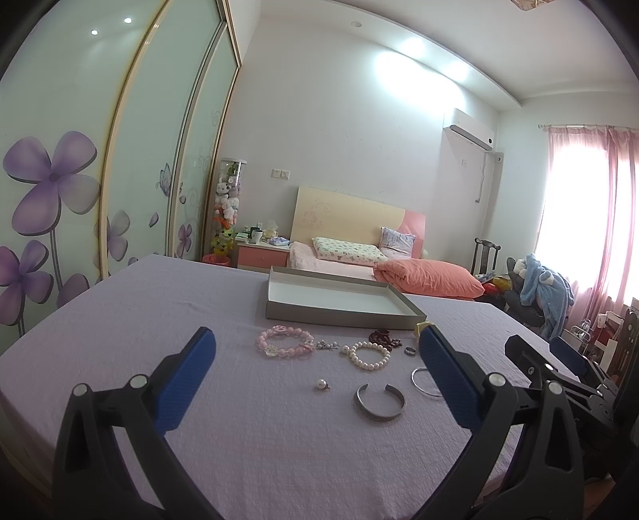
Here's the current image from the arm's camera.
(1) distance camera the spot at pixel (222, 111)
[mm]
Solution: 1923 mm
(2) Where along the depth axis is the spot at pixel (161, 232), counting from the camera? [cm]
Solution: 132.0 cm
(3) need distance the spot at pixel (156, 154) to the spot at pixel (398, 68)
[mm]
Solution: 2744 mm
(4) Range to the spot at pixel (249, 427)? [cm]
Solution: 19.3 cm
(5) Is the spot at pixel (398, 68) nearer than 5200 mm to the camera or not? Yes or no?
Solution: yes
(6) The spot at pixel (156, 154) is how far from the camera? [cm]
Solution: 104.2 cm
